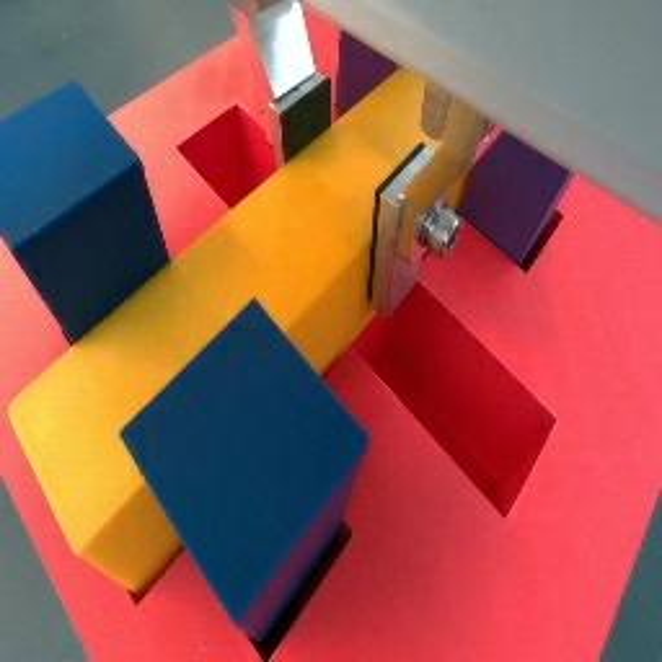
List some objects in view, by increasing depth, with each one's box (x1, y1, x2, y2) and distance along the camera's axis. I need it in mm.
blue rectangular block: [122, 303, 367, 641]; 65 mm
blue rectangular block: [0, 83, 168, 341]; 83 mm
purple block: [458, 132, 571, 269]; 147 mm
purple block: [336, 34, 398, 111]; 171 mm

